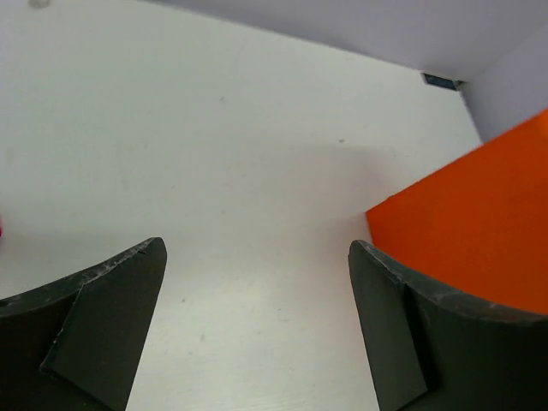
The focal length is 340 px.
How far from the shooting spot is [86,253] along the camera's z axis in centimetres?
35.0

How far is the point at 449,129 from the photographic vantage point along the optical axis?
2.303 feet

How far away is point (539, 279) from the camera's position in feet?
0.936

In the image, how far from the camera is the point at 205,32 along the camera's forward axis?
537mm

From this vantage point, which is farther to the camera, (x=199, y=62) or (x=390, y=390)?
(x=199, y=62)

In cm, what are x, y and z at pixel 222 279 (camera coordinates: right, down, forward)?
(-5.3, 8.3, 39.6)

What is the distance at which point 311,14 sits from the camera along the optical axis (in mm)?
590

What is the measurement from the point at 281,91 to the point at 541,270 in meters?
0.421

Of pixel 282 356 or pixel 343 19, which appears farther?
pixel 343 19

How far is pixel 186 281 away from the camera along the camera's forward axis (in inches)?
14.91

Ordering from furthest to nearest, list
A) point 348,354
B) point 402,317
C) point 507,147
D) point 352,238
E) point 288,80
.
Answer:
point 288,80, point 352,238, point 348,354, point 507,147, point 402,317

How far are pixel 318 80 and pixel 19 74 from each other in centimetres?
44.1

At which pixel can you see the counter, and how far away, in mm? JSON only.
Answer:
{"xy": [215, 128], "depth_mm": 473}

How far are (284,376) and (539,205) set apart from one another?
303 mm

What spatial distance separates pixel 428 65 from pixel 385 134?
268mm

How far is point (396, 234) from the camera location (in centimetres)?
45.6

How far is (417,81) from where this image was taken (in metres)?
0.727

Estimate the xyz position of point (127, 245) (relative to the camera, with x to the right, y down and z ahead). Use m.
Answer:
(-0.154, 0.040, 0.368)
